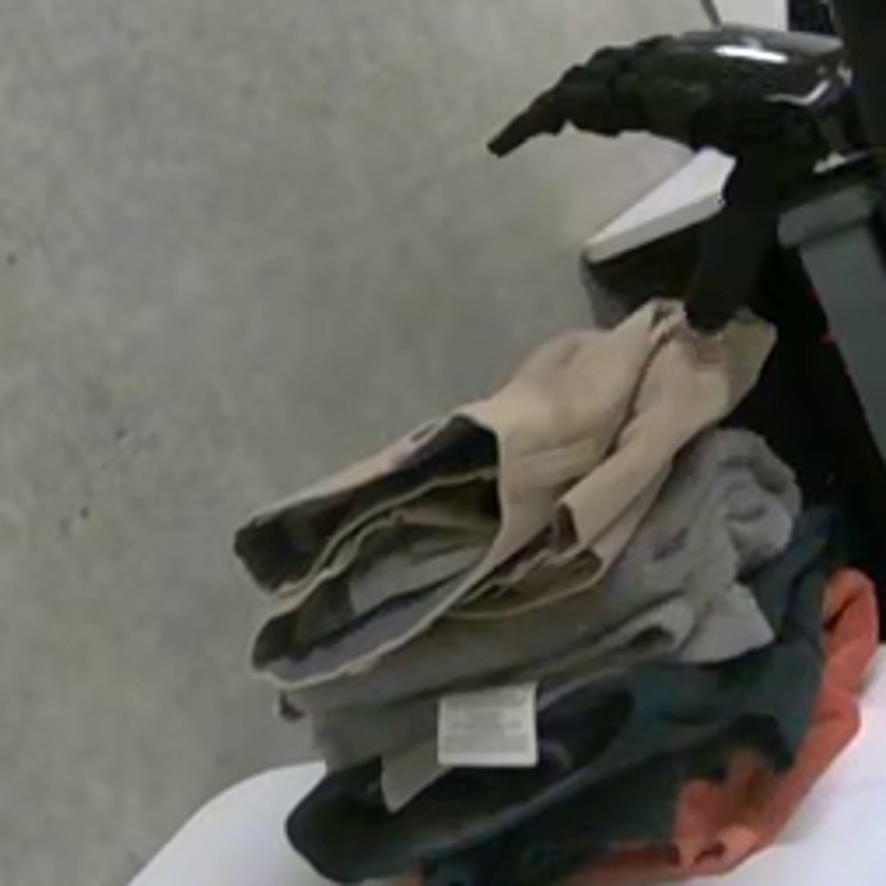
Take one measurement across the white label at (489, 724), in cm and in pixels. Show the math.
Real span: about 4.2 cm
Edges: (439, 724), (534, 724)
Span in the image = 534 - 439 = 95 px
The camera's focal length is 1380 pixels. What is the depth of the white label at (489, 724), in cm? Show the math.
Distance from the camera = focal length * real span / span in the image = 1380 * 4.2 / 95 = 61.0 cm
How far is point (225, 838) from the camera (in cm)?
84.3
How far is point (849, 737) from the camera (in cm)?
61.2
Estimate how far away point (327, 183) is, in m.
1.319
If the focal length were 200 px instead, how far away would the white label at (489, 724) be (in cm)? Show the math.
Distance from the camera = focal length * real span / span in the image = 200 * 4.2 / 95 = 8.8 cm
